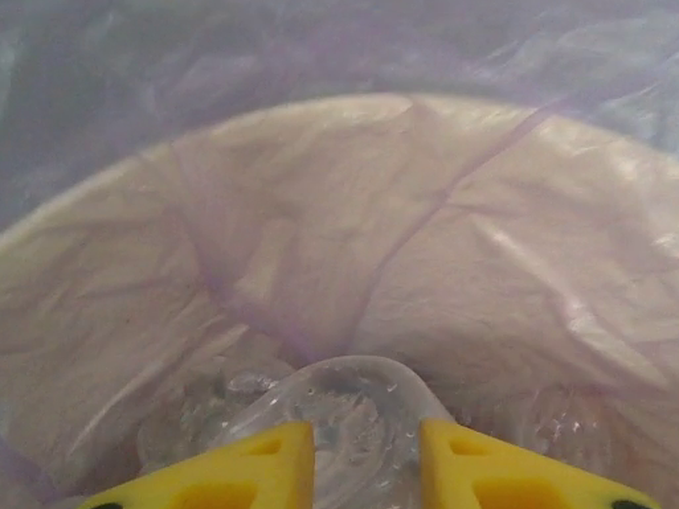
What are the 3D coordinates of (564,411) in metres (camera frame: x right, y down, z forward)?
(0.098, 0.068, 0.221)

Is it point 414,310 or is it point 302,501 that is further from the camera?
point 414,310

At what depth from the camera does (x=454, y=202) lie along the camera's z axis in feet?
0.526

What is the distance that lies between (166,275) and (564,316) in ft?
0.476

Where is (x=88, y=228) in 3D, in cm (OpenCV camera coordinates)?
(-5.2, -0.5, 10.8)

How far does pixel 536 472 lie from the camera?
0.227 ft

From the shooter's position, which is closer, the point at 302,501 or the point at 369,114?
the point at 302,501

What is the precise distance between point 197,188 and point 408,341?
13.6cm

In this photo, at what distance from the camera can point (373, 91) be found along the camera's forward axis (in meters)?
0.125

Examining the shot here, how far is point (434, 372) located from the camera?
245 mm

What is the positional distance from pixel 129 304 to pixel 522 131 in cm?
11.4

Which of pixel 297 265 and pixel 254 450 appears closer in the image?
pixel 254 450

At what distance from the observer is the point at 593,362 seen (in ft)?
0.657

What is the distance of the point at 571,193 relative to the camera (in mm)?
151

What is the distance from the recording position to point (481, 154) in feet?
0.469

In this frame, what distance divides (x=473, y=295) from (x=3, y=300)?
15.4 cm

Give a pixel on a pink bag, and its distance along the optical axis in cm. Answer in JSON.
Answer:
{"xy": [455, 230], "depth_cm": 17.2}

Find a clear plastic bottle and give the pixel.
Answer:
(363, 402)

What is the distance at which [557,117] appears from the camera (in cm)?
13.3
